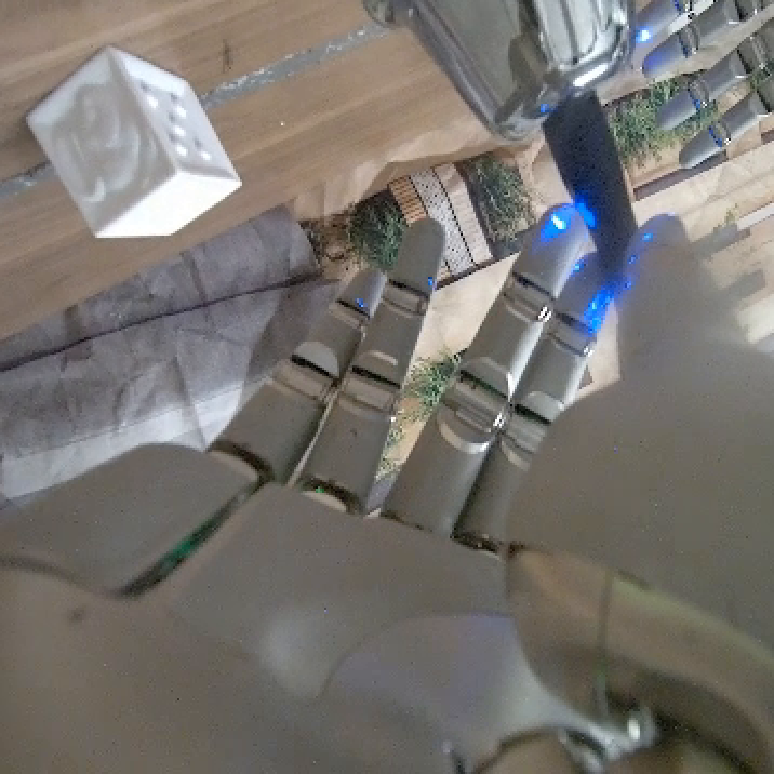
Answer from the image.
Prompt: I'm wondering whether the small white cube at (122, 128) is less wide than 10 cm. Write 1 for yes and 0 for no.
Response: 1

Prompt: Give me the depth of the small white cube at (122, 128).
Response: 20.5 cm

